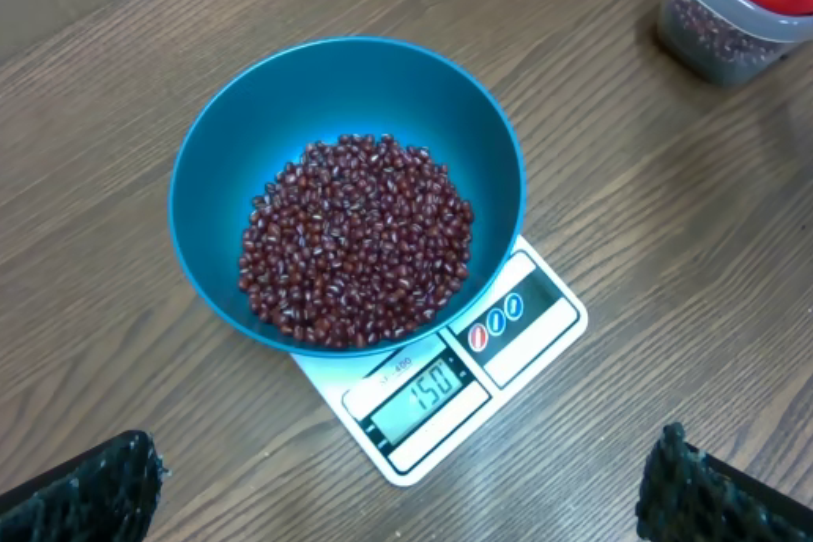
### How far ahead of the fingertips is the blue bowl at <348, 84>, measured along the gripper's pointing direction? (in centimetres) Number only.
24

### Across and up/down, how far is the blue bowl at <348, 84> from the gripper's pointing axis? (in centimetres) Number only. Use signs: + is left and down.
(3, -4)

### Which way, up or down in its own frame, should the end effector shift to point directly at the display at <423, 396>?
down

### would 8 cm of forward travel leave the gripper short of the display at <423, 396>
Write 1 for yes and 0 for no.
1

